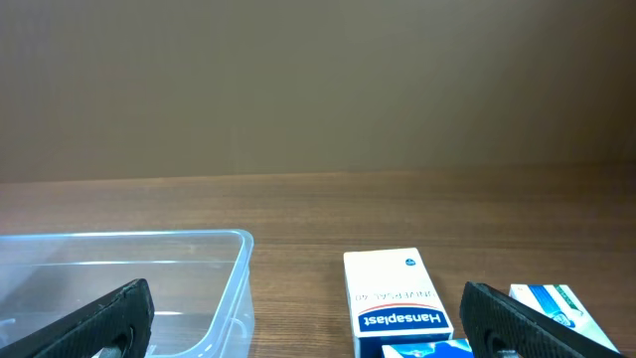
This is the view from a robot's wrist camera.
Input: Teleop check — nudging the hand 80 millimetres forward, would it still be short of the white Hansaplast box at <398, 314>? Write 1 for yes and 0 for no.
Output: 1
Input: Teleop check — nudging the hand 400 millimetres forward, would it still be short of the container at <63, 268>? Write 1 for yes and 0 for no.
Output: 0
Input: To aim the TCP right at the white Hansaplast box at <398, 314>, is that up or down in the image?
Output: down
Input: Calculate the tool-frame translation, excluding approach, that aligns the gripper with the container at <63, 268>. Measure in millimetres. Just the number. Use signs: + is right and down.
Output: (-253, 144)
